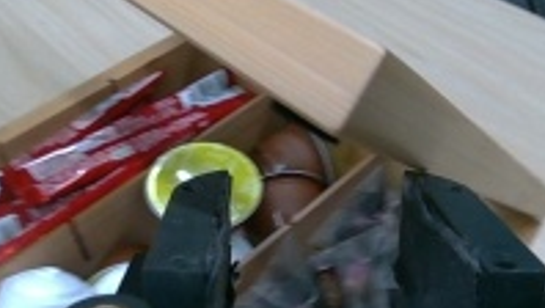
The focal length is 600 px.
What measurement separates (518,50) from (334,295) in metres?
0.31

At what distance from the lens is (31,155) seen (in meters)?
0.30

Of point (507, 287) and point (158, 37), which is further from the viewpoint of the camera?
point (158, 37)

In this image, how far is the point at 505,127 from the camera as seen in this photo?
413 mm

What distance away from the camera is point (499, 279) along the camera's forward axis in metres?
0.07

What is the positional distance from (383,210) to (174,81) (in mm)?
151

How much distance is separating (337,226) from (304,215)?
0.03 meters

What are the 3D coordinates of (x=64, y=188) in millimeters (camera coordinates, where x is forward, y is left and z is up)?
(273, 96, -16)

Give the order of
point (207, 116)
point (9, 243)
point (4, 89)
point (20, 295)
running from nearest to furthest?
1. point (20, 295)
2. point (9, 243)
3. point (207, 116)
4. point (4, 89)

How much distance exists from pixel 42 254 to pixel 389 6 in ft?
1.19

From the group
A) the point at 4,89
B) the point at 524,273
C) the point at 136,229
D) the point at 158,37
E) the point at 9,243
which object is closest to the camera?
the point at 524,273

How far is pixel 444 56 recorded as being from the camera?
1.531 feet

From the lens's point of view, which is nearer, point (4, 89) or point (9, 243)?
point (9, 243)

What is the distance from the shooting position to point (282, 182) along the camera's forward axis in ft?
0.98

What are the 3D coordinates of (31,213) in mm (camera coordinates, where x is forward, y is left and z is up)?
(269, 109, -27)

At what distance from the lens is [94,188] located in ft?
0.91

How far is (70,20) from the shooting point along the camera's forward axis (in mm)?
503

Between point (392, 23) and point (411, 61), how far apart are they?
5.2cm

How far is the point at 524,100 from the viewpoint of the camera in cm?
43.2

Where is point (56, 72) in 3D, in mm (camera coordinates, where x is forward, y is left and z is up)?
(456, 165, 62)

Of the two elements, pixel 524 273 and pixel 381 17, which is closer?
pixel 524 273

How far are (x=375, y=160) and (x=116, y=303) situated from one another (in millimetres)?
235

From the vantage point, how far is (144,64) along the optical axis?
0.34 m
